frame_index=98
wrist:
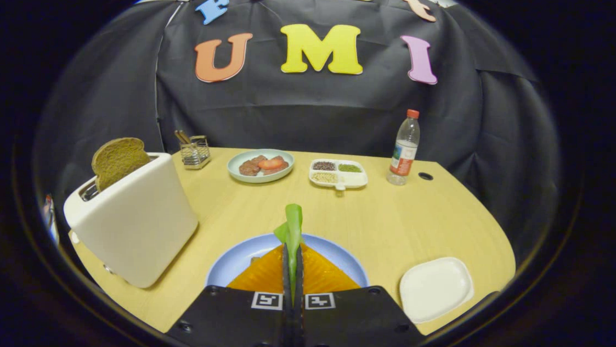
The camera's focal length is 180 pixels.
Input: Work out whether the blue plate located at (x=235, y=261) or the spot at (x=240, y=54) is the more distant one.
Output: the spot at (x=240, y=54)
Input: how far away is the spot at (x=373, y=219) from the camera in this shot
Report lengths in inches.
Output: 13.3 inches
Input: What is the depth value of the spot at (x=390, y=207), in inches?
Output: 14.5 inches
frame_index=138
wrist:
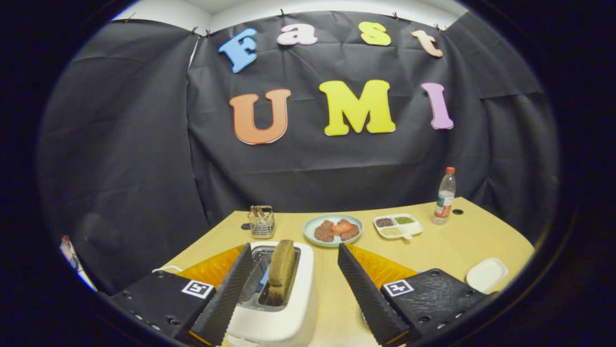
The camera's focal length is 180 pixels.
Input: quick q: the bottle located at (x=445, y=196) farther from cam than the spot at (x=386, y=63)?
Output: no
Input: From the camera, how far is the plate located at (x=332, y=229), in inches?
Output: 22.4 inches
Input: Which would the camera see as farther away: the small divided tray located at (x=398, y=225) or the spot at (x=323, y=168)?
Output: the spot at (x=323, y=168)
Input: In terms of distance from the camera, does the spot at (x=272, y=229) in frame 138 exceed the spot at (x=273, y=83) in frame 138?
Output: no
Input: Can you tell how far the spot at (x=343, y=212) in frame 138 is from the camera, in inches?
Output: 29.3 inches
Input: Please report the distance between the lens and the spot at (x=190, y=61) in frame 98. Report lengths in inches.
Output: 22.0 inches
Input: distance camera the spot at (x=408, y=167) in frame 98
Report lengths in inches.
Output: 17.2 inches
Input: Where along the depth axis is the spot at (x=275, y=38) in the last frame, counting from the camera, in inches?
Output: 27.7 inches
